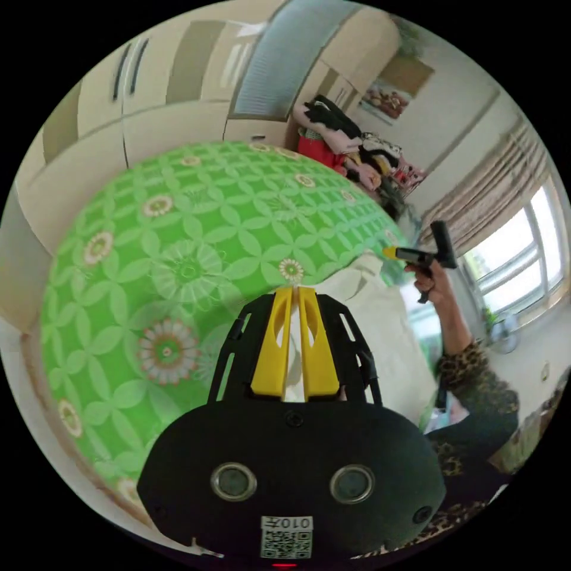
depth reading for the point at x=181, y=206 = 26.2 cm.
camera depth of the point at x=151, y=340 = 16.8 cm.
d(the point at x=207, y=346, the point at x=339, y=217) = 45.0 cm.
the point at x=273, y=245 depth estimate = 30.4 cm.
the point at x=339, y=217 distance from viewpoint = 44.0 cm.
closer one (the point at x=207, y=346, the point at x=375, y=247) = The point at x=207, y=346.
